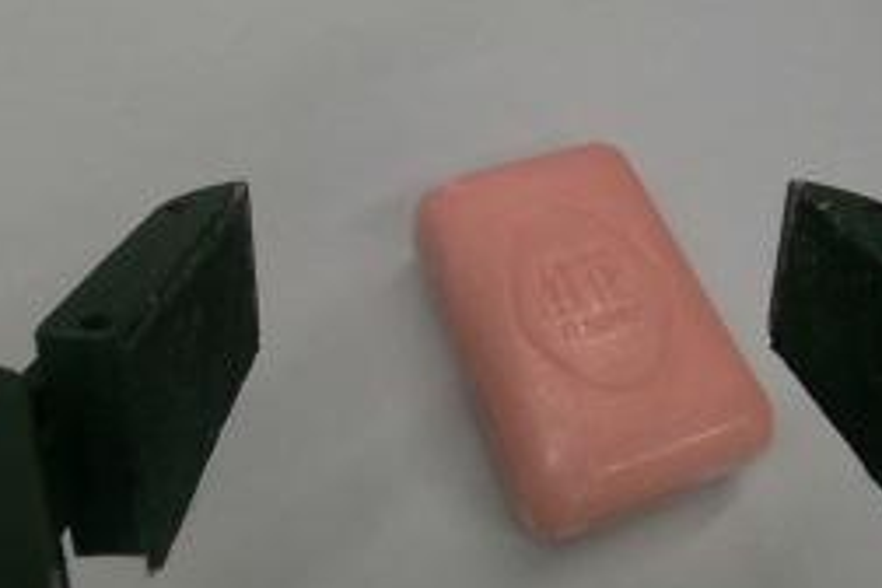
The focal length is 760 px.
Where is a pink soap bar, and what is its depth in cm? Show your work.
Pixel: (621, 400)
Edges: (523, 164), (659, 494)
Size in the image = √((659 − 523)² + (494 − 164)²) = 357 px
True size ≈ 7.4 cm
Distance from the camera = focal length × true size / size in the image = 760 × 7.4 / 357 = 15.8 cm
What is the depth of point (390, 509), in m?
0.158
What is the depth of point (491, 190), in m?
0.171
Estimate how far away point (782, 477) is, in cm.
16.6
